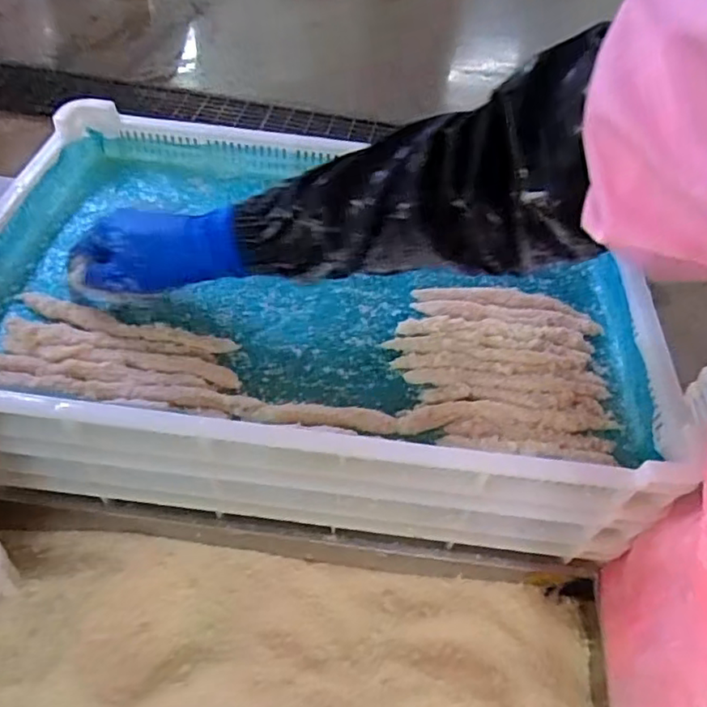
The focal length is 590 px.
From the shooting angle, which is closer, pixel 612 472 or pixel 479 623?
pixel 612 472

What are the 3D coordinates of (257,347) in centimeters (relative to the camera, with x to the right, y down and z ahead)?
(-8.1, -0.5, 49.6)

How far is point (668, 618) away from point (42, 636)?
46.2cm

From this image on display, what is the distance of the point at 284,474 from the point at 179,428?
0.274 ft

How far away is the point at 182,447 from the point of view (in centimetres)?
41.5

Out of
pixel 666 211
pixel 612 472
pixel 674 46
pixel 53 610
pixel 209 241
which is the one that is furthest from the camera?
pixel 53 610

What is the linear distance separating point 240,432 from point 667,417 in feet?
1.011

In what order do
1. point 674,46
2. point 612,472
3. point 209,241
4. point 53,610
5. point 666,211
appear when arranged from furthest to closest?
point 53,610
point 209,241
point 612,472
point 666,211
point 674,46

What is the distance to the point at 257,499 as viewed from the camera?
46.6 cm

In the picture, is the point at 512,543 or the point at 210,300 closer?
the point at 512,543

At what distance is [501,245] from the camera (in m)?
0.413

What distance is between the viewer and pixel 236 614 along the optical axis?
1.666 ft

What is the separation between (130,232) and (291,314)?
14.9cm

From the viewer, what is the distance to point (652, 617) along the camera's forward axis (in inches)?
13.89

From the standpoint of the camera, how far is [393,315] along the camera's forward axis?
534 mm

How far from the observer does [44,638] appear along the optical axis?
47.8 cm

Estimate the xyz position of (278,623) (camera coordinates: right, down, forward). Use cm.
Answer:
(-6.5, 23.5, 51.2)

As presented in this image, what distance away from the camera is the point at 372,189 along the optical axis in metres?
0.407

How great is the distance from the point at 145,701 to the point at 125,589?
0.088 meters

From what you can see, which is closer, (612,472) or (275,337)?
(612,472)

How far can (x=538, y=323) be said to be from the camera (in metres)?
0.523

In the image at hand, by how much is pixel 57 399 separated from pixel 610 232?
0.365 meters

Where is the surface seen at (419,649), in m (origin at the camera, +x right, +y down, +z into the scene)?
(0.056, 0.249, 0.496)
